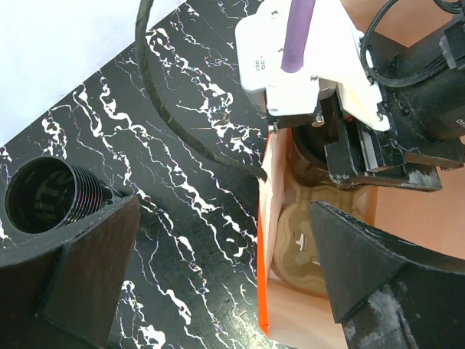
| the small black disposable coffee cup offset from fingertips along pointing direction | 14.1 cm |
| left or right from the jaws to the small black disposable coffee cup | left |
